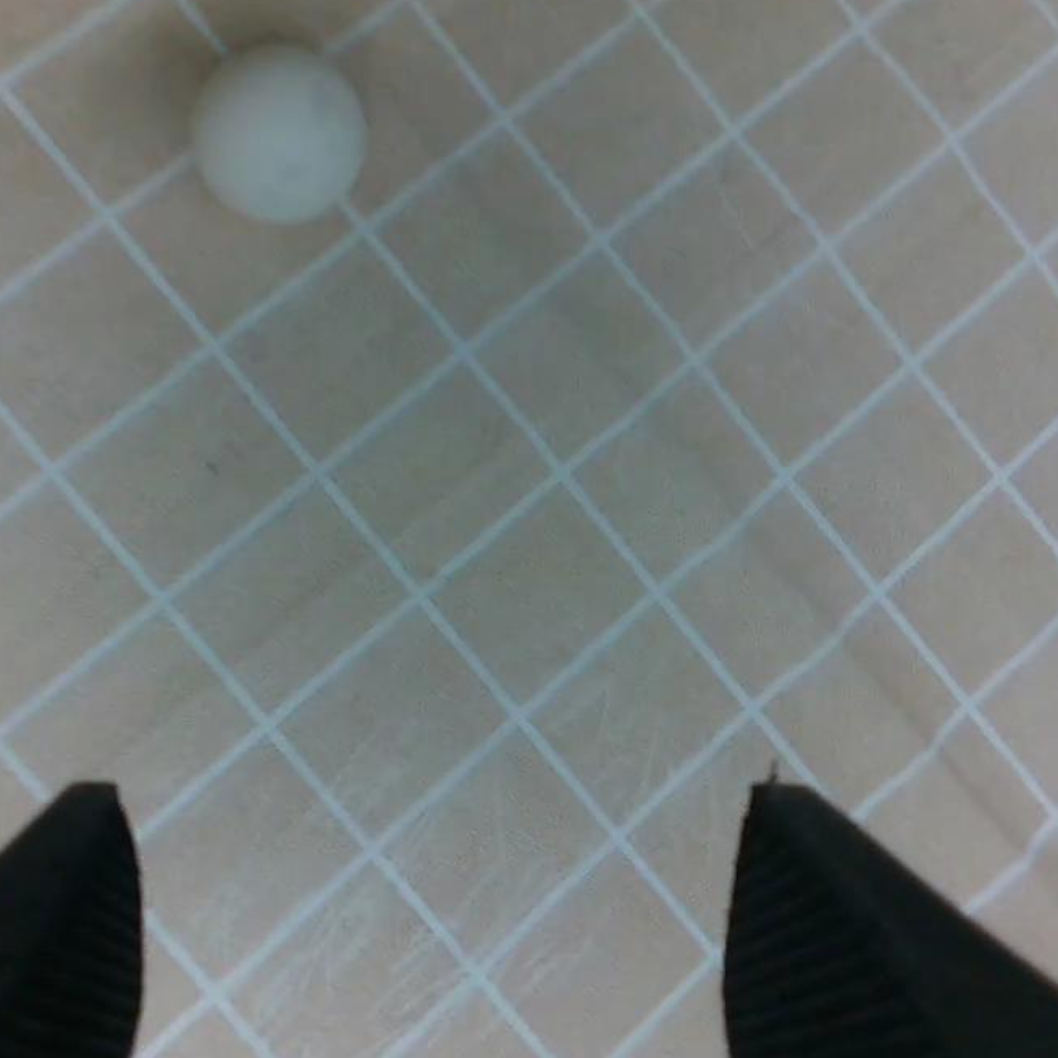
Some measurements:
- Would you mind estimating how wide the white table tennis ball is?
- 3.8 cm
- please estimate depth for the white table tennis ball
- 31.8 cm
